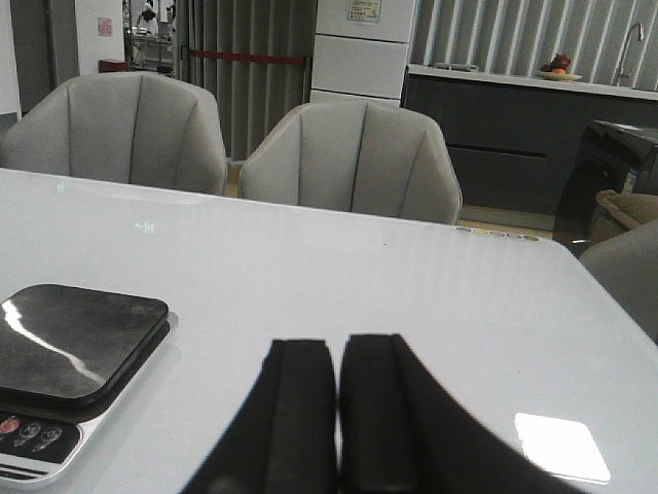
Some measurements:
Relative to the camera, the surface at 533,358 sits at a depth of 20.1 in.
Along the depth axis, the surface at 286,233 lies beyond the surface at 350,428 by 26.8 in.
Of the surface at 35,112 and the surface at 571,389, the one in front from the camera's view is the surface at 571,389.
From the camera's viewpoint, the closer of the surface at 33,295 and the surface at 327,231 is the surface at 33,295.
